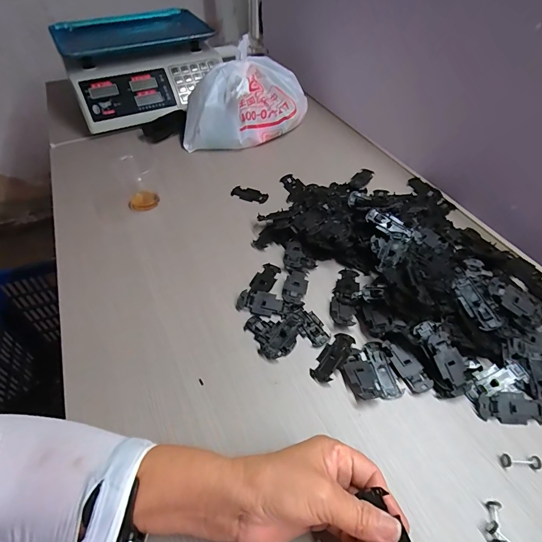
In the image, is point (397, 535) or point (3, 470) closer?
point (397, 535)

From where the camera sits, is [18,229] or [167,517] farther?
[18,229]

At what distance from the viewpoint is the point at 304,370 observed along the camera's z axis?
388 millimetres

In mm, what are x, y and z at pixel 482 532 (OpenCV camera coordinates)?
(177, 219, 292)

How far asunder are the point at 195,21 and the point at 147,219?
2.056ft

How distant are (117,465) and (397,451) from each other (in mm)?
251

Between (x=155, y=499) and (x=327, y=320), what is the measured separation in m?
0.26

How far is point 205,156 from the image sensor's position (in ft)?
2.34

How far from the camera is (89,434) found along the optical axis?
0.30 meters

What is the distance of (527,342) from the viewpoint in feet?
1.27

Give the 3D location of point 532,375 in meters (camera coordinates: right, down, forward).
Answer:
(0.278, 0.111, 0.373)

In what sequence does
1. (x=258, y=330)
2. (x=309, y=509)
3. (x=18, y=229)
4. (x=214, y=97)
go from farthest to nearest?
1. (x=18, y=229)
2. (x=214, y=97)
3. (x=258, y=330)
4. (x=309, y=509)

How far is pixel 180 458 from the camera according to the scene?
0.27 m

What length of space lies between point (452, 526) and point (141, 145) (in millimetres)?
785

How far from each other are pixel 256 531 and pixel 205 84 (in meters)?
0.70

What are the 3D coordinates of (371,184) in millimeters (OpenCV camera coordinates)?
(179, -155, 624)

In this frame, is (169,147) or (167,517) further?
(169,147)

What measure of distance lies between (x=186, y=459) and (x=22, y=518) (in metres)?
0.13

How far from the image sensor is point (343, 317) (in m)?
0.42

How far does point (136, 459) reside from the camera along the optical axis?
0.27 m

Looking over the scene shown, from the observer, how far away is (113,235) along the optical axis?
0.59 m

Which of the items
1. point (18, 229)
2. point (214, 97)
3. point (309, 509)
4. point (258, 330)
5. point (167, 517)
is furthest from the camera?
point (18, 229)

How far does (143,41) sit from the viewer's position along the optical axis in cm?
78.8
